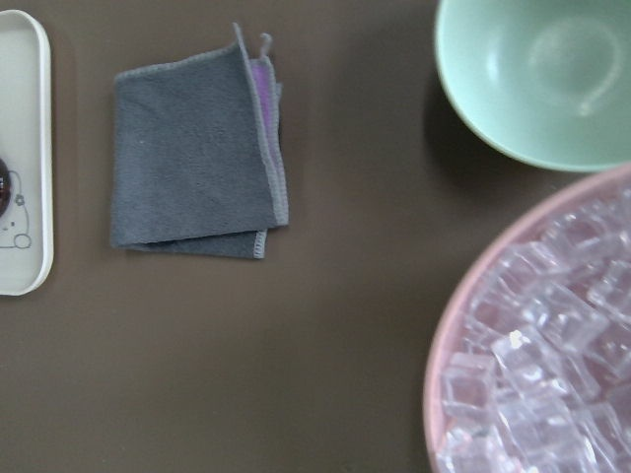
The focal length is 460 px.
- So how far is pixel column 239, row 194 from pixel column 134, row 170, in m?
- roughly 0.087 metres
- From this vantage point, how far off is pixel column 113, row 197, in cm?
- roughly 33.8 centimetres
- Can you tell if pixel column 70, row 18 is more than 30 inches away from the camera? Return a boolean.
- false
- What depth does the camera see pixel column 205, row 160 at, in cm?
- roughly 31.1 centimetres
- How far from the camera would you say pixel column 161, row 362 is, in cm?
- roughly 33.6 centimetres
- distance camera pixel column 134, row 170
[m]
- roughly 0.330 metres
